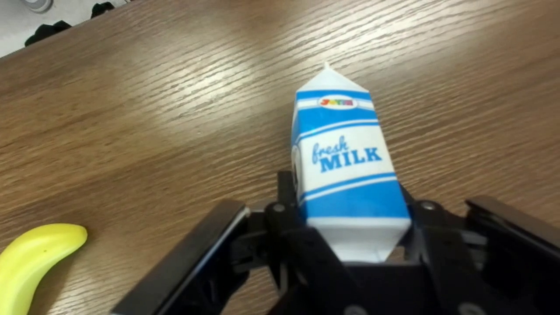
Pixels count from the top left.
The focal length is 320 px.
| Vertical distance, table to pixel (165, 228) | 0.000 m |
